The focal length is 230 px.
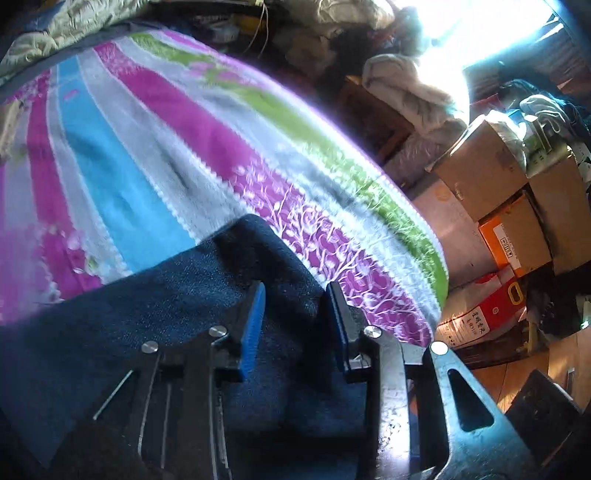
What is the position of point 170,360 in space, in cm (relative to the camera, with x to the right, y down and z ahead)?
(-4.4, 4.4, 6.3)

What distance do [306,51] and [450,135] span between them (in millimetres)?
856

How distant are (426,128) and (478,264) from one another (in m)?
0.534

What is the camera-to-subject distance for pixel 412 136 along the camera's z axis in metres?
0.745

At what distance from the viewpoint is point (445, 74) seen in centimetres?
49.4

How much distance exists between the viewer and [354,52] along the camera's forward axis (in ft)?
2.395

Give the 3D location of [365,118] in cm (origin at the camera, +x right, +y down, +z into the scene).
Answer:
(30.3, -49.2, 82.8)

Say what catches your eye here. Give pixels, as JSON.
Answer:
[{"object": "striped bed", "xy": [148, 148]}]

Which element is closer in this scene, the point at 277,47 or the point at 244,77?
the point at 244,77

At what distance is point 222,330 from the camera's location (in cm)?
7.8

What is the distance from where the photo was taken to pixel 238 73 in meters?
0.378

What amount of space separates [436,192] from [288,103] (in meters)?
0.585

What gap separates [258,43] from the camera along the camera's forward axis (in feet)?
3.019

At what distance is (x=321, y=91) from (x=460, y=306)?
46.43 inches

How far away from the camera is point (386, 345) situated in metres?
0.069

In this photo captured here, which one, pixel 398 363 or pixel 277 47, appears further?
pixel 277 47

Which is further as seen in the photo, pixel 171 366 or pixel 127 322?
pixel 127 322

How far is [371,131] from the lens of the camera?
2.768 ft
